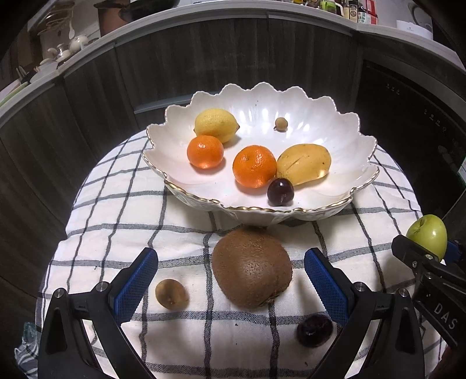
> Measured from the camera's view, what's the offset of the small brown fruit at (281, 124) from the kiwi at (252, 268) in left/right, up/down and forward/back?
right by 6.9 cm; up by 16.6 cm; forward by 16.2 cm
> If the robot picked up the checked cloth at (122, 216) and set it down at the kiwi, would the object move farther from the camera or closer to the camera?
closer
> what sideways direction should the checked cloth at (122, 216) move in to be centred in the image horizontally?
right
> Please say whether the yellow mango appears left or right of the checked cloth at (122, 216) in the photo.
right
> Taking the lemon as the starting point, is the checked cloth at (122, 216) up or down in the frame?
down
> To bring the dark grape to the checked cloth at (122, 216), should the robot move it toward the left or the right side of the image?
left
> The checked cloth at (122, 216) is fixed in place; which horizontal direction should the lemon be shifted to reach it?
left
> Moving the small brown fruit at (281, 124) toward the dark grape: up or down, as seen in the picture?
down
